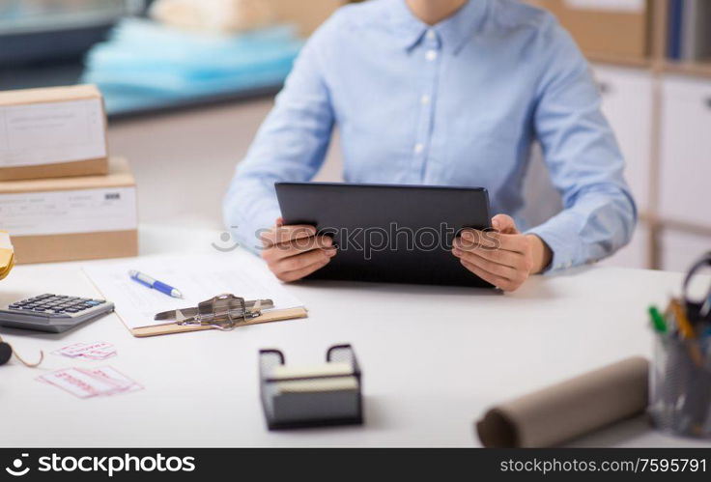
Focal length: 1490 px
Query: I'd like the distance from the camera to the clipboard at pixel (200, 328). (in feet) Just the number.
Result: 6.3
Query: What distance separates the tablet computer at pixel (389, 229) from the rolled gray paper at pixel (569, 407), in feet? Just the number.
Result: 1.5
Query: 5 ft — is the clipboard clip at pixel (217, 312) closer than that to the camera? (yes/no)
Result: No
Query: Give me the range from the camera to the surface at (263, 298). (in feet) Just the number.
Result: 6.6
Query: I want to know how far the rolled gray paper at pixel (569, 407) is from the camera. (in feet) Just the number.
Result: 5.3
